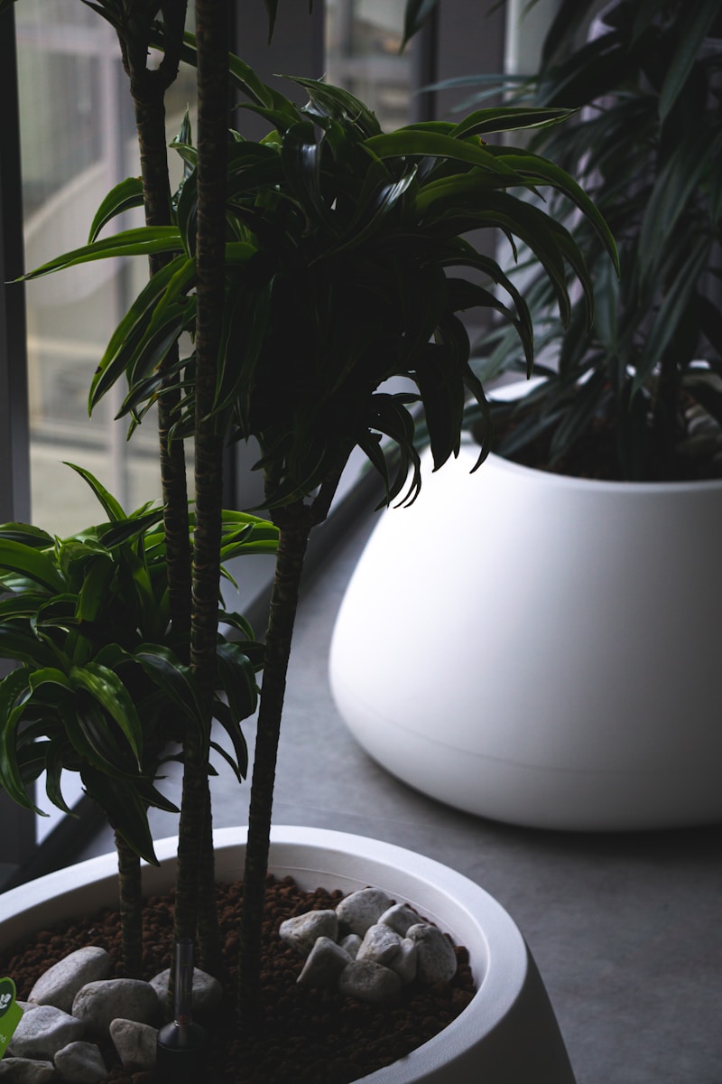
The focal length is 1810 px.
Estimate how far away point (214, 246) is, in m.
1.539
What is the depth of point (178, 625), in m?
1.870
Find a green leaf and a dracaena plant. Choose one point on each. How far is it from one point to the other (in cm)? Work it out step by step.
Green leaf: pixel (114, 249), depth ≈ 158.1 cm
Dracaena plant: pixel (329, 315), depth ≈ 159.3 cm
Offset across the image ≈ 19.6 cm
Depth offset = 159.3 - 158.1 = 1.2 cm
Total distance = sqrt(offset across the image^2 + depth offset^2) = sqrt(19.6^2 + 1.2^2) = 19.6 cm
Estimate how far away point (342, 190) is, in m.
1.591
